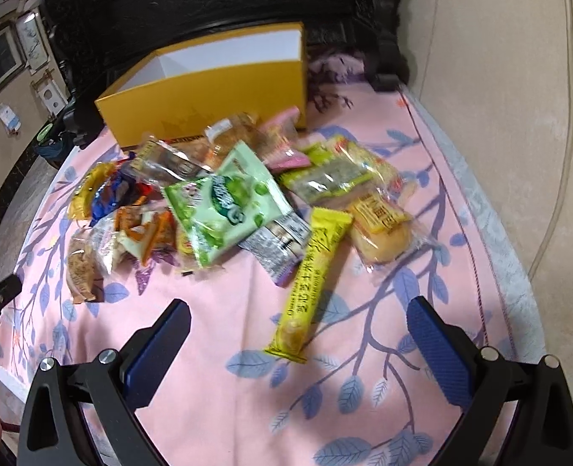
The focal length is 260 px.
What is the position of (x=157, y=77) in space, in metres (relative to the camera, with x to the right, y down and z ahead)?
(-0.282, -0.328, 0.433)

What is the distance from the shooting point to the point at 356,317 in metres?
0.208

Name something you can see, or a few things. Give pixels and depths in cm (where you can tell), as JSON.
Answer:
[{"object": "wall", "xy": [535, 97]}, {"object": "long yellow bar", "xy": [311, 279], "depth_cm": 20.2}, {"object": "small cake", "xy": [381, 224], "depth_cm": 21.6}, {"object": "green pea bag", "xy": [227, 207], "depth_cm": 24.1}]

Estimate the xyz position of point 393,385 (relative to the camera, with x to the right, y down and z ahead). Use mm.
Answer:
(84, 125, 171)

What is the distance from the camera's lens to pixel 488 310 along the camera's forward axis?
18.7 centimetres

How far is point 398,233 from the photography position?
21.1 centimetres

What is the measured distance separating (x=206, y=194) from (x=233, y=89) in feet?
0.477

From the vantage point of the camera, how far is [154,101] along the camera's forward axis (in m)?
0.290

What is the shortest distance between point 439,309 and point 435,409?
0.306 ft

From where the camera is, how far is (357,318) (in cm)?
20.7

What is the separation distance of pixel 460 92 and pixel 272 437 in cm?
45.5

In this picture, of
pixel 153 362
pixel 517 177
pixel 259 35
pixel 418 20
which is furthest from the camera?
pixel 259 35

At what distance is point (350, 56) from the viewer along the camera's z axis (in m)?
0.488

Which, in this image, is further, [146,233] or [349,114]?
[349,114]

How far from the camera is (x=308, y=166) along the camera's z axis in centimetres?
28.4

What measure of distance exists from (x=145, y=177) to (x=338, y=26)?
0.502 m

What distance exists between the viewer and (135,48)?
16.84 inches

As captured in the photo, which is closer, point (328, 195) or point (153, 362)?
point (153, 362)
